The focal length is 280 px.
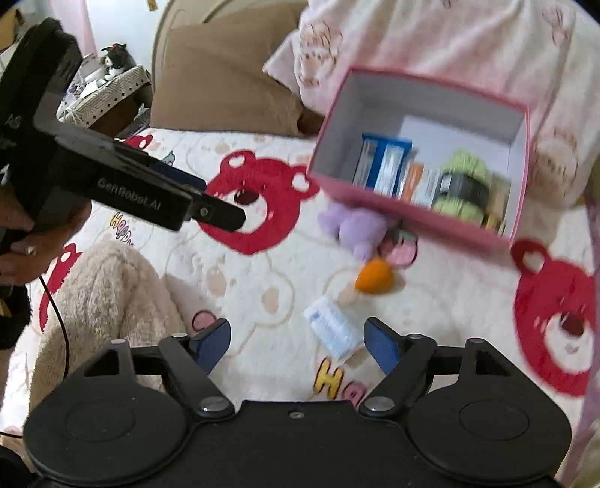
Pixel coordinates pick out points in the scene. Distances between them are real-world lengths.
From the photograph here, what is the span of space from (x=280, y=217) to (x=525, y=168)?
0.354 meters

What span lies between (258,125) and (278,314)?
41.2cm

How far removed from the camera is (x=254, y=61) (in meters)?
0.471

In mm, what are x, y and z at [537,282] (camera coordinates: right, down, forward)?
(338, 27, 288)

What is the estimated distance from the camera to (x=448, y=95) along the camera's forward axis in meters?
0.315

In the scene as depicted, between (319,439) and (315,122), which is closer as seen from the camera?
(319,439)

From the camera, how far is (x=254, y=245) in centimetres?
39.7

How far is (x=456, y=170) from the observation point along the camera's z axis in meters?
0.303

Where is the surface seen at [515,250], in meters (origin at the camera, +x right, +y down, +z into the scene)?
(0.310, -0.018, 0.311)

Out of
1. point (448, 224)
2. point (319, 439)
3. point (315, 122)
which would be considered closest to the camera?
point (319, 439)

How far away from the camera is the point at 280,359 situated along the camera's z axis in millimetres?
300

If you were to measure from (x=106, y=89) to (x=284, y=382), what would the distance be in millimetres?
1568

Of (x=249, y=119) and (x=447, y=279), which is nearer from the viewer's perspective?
(x=447, y=279)

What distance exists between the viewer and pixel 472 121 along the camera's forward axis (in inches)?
12.81

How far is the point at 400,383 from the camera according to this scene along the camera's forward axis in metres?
0.066

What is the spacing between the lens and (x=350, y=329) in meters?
0.303

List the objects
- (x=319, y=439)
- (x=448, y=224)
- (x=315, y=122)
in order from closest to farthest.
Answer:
(x=319, y=439)
(x=448, y=224)
(x=315, y=122)

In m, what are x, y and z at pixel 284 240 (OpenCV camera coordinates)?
(-0.019, -0.032, 0.395)

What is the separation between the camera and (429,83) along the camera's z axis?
313mm

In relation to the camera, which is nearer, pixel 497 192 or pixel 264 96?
pixel 497 192

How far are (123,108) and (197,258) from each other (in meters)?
1.318

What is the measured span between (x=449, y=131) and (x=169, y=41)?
2.742 ft

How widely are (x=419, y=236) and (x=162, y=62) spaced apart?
906 millimetres
